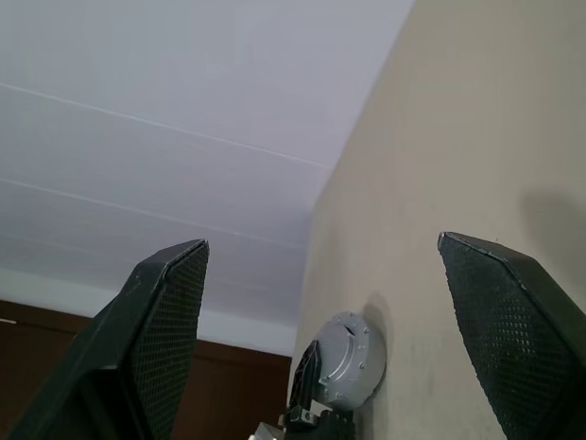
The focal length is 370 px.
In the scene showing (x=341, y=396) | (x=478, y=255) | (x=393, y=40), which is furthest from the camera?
(x=393, y=40)

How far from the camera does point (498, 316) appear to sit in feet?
0.246

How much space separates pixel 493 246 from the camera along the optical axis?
0.083 meters

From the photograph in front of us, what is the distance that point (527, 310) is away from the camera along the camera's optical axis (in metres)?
0.067

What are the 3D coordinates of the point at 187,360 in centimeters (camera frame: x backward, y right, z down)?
(-8.4, -2.4, 3.2)

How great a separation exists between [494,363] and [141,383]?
6.9cm

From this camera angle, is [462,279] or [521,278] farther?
[462,279]

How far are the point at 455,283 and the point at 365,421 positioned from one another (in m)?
0.285

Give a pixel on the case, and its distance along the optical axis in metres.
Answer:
[353, 359], 0.313 metres

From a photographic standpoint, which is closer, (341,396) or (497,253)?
(497,253)

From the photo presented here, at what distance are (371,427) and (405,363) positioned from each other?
0.245ft

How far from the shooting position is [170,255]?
8.4 centimetres

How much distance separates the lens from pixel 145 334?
0.205 feet

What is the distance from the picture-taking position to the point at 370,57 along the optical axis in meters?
0.583

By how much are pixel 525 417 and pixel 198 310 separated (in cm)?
7.3

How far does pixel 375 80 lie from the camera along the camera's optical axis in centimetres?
61.4

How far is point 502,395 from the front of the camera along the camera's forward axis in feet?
0.243

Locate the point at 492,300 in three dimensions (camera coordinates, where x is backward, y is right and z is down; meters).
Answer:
(-0.077, 0.042, 0.017)
